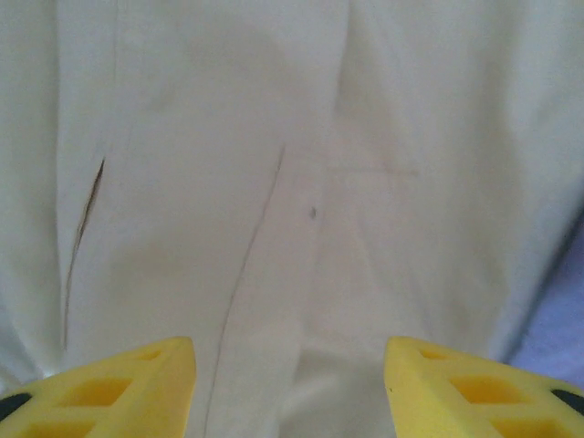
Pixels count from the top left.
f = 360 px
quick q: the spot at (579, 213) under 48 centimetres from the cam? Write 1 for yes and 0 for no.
1

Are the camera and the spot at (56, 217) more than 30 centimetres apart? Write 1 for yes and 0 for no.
0

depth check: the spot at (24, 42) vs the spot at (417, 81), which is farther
spot at (417, 81)

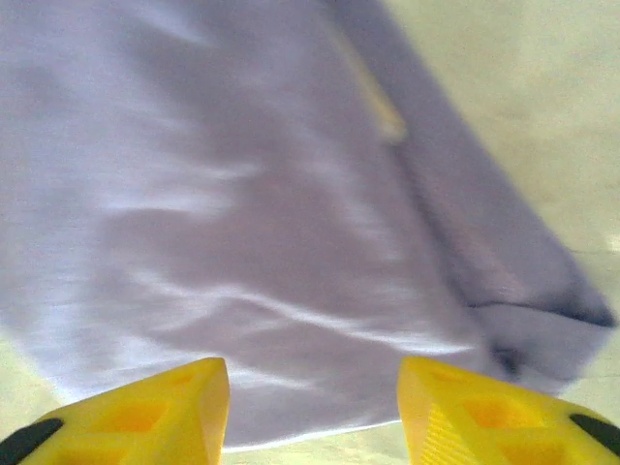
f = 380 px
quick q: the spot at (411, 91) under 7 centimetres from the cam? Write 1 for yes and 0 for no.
0

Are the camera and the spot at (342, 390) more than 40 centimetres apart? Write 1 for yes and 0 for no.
0

